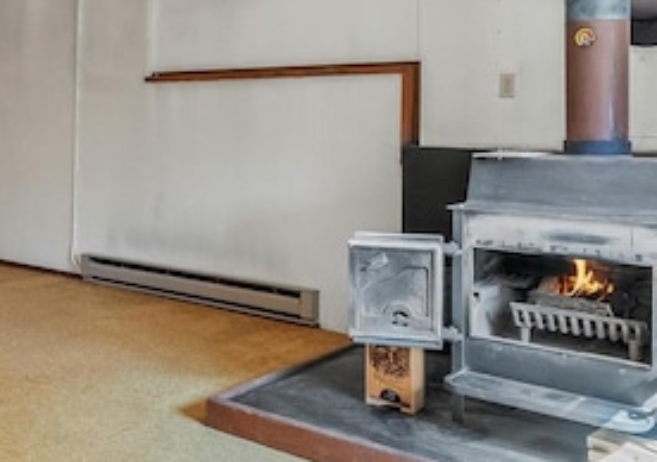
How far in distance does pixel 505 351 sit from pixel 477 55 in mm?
1770

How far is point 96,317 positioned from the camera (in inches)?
194

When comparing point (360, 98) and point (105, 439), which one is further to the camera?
point (360, 98)

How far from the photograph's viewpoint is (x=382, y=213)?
4.70 metres

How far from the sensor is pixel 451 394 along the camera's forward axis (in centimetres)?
353

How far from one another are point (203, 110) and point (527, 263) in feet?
8.58

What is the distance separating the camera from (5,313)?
16.2 feet

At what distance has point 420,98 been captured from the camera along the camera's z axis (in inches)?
181

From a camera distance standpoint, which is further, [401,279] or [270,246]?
[270,246]

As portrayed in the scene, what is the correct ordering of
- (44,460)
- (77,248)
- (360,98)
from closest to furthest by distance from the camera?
1. (44,460)
2. (360,98)
3. (77,248)

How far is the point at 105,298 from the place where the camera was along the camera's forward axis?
17.9 ft

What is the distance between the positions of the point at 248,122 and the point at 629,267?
259cm

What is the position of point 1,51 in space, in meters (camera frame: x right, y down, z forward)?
(-2.40, -1.32, 6.49)

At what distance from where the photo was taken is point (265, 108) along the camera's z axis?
5.10 meters

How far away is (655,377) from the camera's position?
288 cm

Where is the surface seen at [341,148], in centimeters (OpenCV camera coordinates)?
(5, -42, 482)

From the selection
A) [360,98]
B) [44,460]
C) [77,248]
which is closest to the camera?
[44,460]

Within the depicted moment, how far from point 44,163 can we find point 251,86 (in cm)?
195

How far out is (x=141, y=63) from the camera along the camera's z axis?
565 centimetres

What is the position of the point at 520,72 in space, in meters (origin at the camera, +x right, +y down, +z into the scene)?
(0.84, -0.71, 4.33)

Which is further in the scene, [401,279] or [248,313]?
[248,313]

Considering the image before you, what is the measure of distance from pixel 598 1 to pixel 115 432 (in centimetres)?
218

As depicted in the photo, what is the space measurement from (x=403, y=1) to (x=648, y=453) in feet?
8.58
